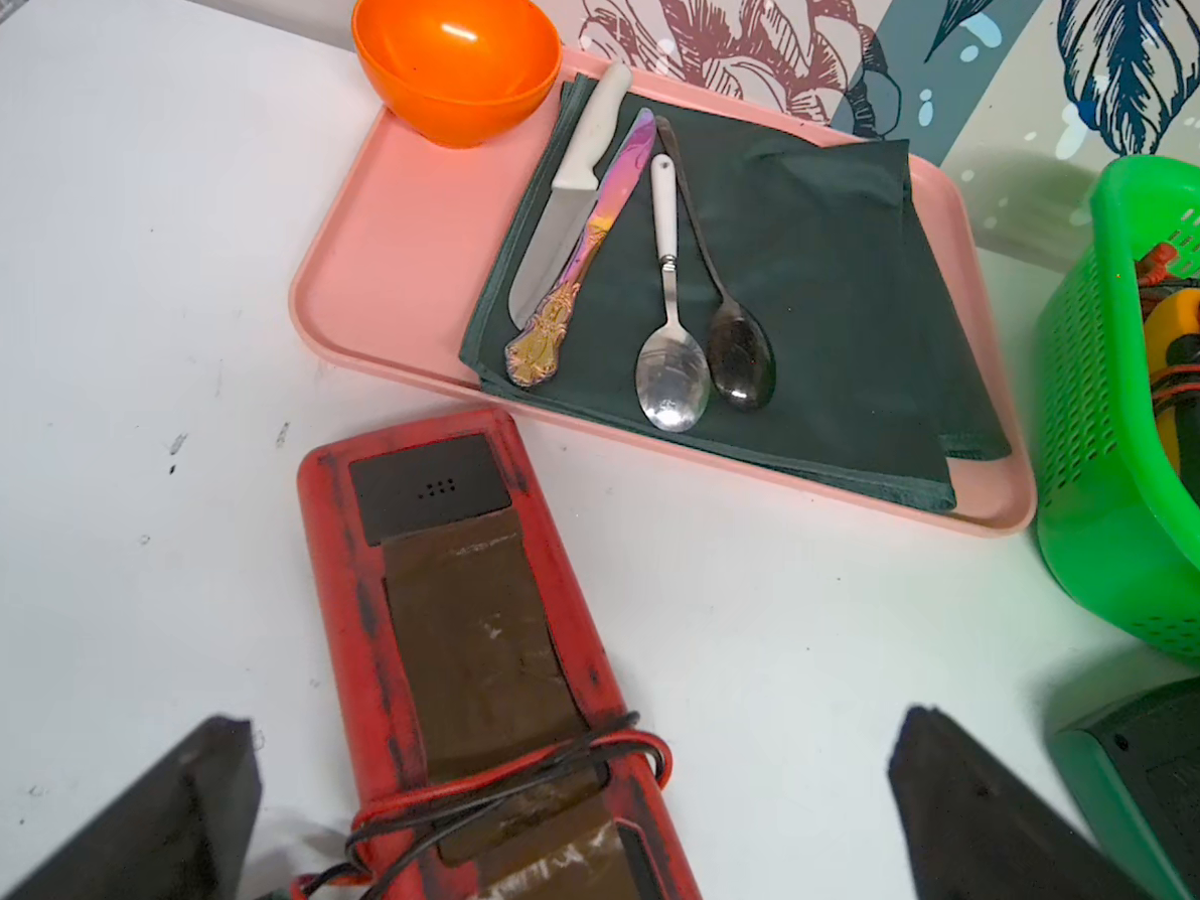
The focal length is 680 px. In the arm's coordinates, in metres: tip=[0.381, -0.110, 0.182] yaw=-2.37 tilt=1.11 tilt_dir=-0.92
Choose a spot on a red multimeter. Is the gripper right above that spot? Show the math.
Red multimeter: pixel (460, 654)
Going straight down, the gripper lands at: (479, 811)
Offset right in the image ~ -0.008 m
Offset up in the image ~ 0.042 m
Image right, in the arm's axes = (cos(yaw), sin(yaw)) = (cos(-2.37), sin(-2.37)) = (-0.717, -0.697)
Image up, in the arm's axes = (-sin(yaw), cos(yaw)) = (0.697, -0.717)
Move = offset right * image right + offset up * image up = -0.008 * (-0.717, -0.697) + 0.042 * (0.697, -0.717) = (0.035, -0.025) m
New position = tip + move = (0.381, -0.110) + (0.035, -0.025) = (0.416, -0.135) m
Length of the move = sqrt(0.035**2 + (-0.025)**2) = 0.043 m
Lined up (within 0.02 m)? 0.043 >= 0.02, so no
